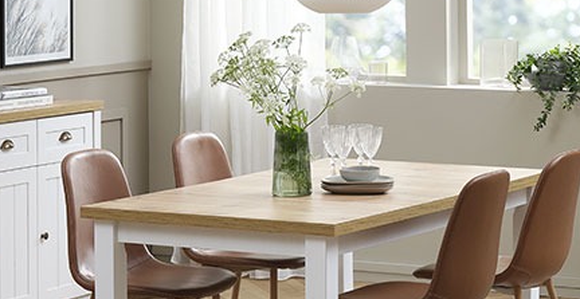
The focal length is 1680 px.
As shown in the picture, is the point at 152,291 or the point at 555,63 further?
the point at 555,63

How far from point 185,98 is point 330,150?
9.22 ft

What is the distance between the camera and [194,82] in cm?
795

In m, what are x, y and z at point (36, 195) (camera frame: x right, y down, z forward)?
(-1.00, 0.18, 6.69)

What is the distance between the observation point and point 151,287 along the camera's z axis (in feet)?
16.7

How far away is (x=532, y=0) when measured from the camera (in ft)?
24.3

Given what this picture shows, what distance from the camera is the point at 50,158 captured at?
6.77 metres

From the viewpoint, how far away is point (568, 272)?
728cm

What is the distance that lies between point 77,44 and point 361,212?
10.5ft

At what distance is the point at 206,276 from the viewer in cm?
527

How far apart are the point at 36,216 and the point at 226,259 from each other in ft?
4.06

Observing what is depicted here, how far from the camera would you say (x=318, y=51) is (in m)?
7.71

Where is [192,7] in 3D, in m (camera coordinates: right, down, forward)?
(-0.46, -0.67, 7.89)

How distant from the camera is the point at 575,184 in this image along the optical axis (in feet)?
17.1

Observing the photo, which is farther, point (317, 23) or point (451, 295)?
point (317, 23)

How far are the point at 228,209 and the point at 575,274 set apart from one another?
2890mm

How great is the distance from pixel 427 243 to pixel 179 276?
8.31ft

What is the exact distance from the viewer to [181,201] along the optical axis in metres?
4.93

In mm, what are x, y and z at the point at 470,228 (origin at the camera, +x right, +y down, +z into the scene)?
(500, 219, 4626)

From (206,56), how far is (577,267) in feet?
6.58

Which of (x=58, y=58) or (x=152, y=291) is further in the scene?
(x=58, y=58)
